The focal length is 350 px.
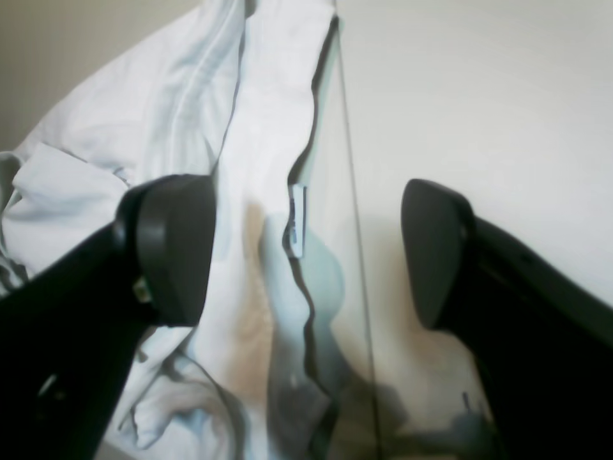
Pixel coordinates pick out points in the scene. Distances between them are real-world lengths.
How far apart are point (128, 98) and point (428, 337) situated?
0.21 m

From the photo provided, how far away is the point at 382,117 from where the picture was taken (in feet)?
0.41

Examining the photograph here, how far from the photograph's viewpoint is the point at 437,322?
81 mm

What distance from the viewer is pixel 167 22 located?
201 mm

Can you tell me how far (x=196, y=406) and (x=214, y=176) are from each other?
0.348ft

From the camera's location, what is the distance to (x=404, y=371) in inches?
4.77

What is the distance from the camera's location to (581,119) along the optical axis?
9.2 cm

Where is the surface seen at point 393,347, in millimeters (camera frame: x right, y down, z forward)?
(31, 41, 123)

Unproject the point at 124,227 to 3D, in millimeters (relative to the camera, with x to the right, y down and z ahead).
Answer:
(-38, 0, 73)

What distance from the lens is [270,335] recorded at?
153 mm

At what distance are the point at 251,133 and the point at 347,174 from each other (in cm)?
5.5

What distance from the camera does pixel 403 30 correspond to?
4.71 inches

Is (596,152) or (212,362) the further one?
(212,362)

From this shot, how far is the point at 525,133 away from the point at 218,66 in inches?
5.22

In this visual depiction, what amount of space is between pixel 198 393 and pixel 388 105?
0.14m

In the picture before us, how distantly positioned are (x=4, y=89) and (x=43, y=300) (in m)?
0.48

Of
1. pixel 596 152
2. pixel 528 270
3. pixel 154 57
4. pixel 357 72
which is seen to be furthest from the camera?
pixel 154 57

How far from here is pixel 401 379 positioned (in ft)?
0.40

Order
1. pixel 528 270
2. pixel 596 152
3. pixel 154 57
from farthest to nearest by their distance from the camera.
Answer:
pixel 154 57
pixel 596 152
pixel 528 270

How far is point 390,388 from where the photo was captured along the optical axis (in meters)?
0.12

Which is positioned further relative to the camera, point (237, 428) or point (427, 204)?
point (237, 428)

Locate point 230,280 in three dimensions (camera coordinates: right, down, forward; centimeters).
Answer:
(-3.6, 2.4, 16.9)

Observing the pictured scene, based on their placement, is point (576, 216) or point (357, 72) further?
point (357, 72)
